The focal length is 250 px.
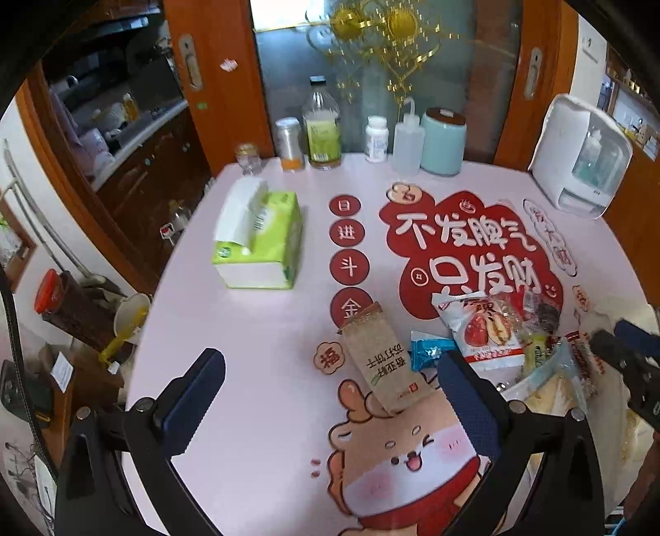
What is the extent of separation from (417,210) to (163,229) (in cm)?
135.6

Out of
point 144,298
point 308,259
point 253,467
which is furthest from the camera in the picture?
point 144,298

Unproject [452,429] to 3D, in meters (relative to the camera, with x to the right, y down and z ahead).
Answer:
(0.138, 0.166, 0.222)

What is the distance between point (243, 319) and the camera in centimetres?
31.7

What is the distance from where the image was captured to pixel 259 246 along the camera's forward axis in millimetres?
295

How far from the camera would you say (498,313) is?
24.0 cm

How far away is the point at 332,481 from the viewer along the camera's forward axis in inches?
7.90

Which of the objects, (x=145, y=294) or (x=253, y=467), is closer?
(x=253, y=467)

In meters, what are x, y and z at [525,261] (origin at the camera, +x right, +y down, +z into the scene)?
(0.343, -0.032, 0.345)

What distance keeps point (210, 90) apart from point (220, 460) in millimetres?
682

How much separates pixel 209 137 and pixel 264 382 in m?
0.589

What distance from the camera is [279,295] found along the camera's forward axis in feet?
1.095

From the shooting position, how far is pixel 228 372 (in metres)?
0.276

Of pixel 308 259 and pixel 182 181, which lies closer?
pixel 308 259

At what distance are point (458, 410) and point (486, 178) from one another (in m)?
0.597

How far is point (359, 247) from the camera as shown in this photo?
374 millimetres

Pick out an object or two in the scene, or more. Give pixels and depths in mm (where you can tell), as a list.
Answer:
- green tissue pack (259, 238): 300 mm
- pale blue canister (442, 140): 416 mm
- pink printed table (256, 330): 307 mm
- white appliance (577, 156)
- brown cracker pack (379, 363): 261 mm
- small blue packet (430, 350): 261 mm

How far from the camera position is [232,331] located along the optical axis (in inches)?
12.08
